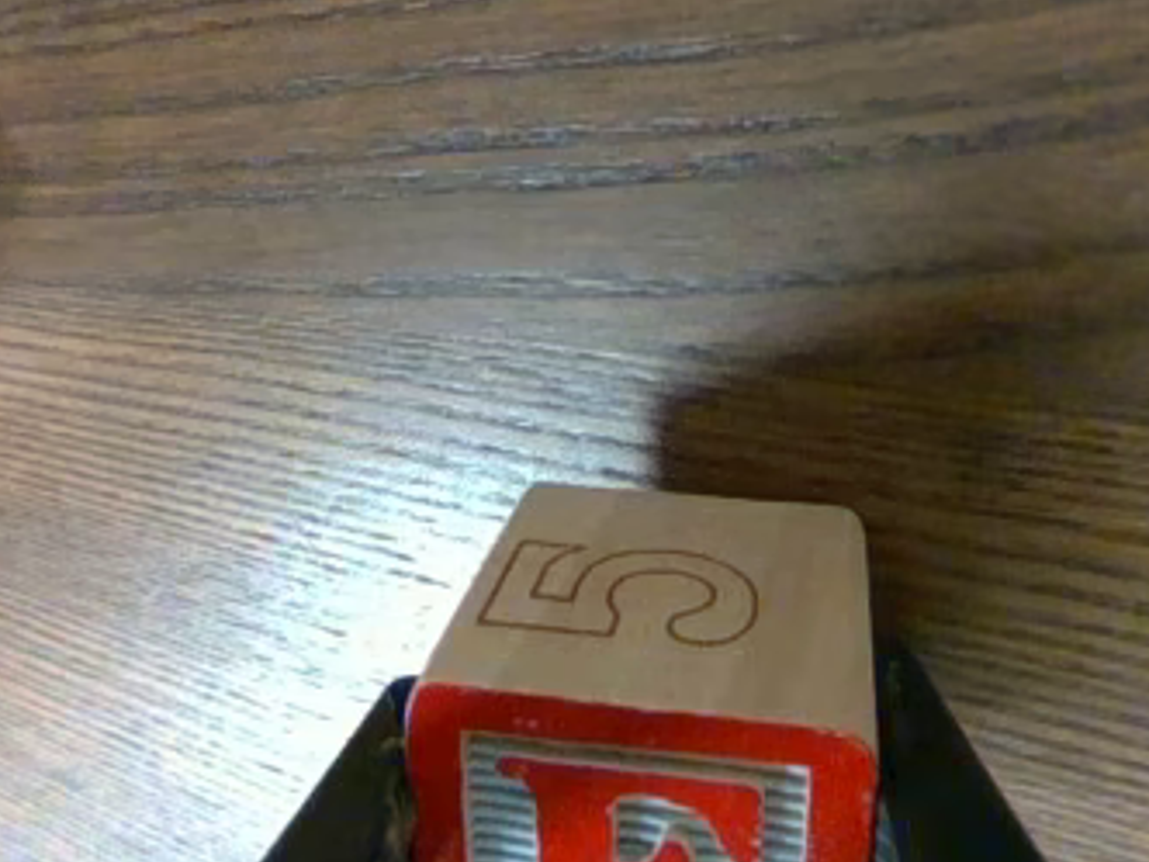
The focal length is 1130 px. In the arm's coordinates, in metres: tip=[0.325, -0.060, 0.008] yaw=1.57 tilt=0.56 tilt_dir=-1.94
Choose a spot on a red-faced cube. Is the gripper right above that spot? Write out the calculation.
Red-faced cube: at (638, 728)
Going straight down, the gripper lands at: (697, 650)
Error right in the picture ≈ 0.012 m (as if seen from straight overhead; perspective puts the point's pixel left of the landing spot)
Error up in the picture ≈ 0.015 m (as if seen from straight overhead; perspective puts the point's pixel below the landing spot)
Picture right, in the arm's axes = (cos(yaw), sin(yaw)) = (cos(1.57), sin(1.57)) = (0.001, 1.000)
Picture up, in the arm's axes = (-sin(yaw), cos(yaw)) = (-1.000, 0.001)
Move = error right * picture right + error up * picture up = 0.012 * (0.001, 1.000) + 0.015 * (-1.000, 0.001) = (-0.015, 0.012) m
Target = tip + move = (0.325, -0.060) + (-0.015, 0.012) = (0.310, -0.048) m
Length of the move = sqrt((-0.015)^2 + 0.012^2) = 0.019 m
Lined up (within 0.02 m)? 0.019 < 0.02, so yes
